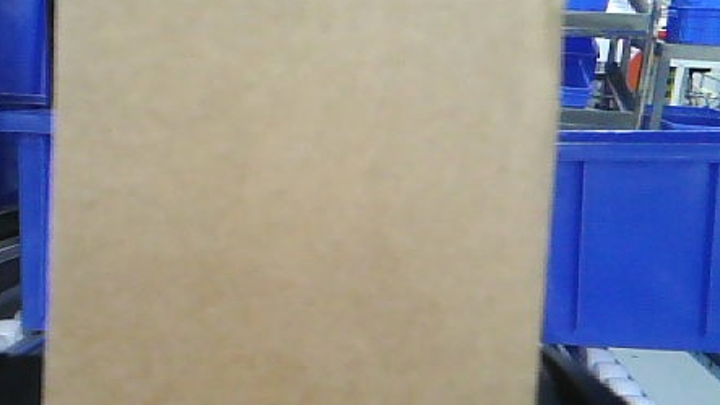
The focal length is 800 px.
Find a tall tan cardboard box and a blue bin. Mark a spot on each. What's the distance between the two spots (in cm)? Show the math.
Tall tan cardboard box: at (303, 192), depth ≈ 7.8 cm
Blue bin: at (667, 226), depth ≈ 65.7 cm
Gap in the image plane ≈ 32.7 cm
Depth gap = 65.7 - 7.8 = 57.9 cm
Total distance = √(gap in the image plane² + depth gap²) = √(32.7² + 57.9²) = 66.5 cm
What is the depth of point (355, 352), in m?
0.080
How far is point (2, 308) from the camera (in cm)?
72.1
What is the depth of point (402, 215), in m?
0.078
